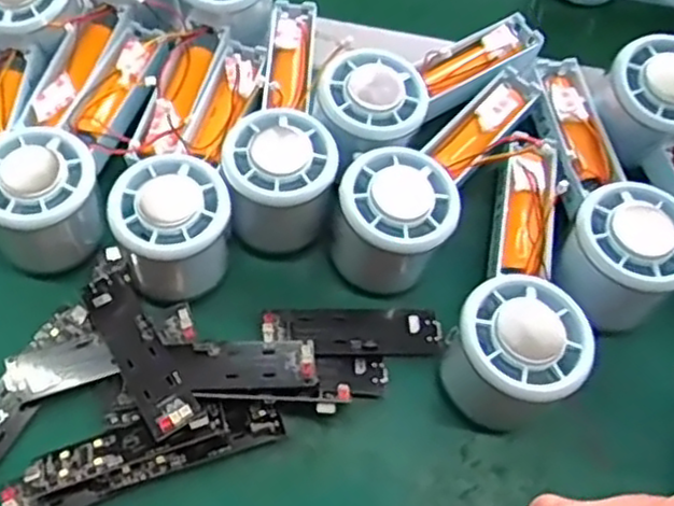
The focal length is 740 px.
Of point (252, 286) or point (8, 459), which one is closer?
point (8, 459)

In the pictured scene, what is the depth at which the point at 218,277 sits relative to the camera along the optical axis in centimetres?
39.1

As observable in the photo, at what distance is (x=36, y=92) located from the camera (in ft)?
1.301

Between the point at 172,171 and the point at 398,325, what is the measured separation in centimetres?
14.2

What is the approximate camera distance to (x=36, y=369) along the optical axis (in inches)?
14.34

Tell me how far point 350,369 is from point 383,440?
37 mm

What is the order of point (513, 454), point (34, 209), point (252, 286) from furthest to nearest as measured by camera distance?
1. point (252, 286)
2. point (513, 454)
3. point (34, 209)

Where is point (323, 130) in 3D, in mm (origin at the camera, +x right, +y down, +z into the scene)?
(-7, -62, 372)

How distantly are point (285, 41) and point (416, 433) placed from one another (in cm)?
22.8

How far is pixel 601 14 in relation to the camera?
21.00 inches

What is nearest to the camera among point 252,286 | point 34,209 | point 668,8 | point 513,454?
point 34,209

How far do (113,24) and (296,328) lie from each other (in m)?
0.210

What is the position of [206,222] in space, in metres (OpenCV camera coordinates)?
(-0.063, -0.015, 0.351)

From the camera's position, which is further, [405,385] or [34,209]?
[405,385]

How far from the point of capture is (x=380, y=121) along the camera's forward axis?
380 mm

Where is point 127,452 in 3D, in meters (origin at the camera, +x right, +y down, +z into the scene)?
(-0.098, 0.092, 0.350)

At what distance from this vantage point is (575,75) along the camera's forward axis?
0.438 meters

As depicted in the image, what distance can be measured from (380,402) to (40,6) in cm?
28.1

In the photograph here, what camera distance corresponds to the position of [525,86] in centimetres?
43.2

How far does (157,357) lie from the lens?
36.2 centimetres

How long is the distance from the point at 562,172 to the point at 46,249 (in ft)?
0.915

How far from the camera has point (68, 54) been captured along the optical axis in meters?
0.405

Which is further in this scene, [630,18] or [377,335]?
[630,18]
